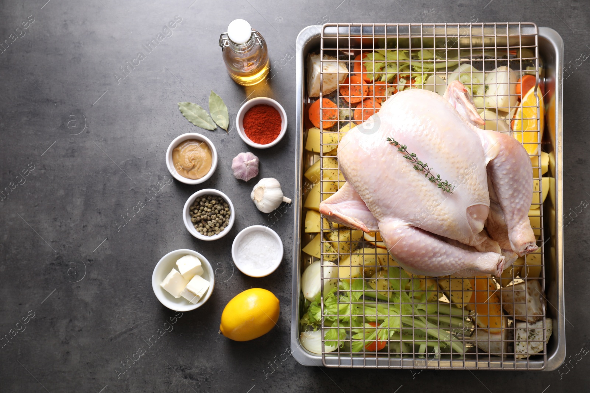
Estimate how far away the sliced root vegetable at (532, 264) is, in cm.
109.4
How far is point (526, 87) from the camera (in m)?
1.095
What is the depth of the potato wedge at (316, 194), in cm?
111.0
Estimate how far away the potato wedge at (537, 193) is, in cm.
107.2
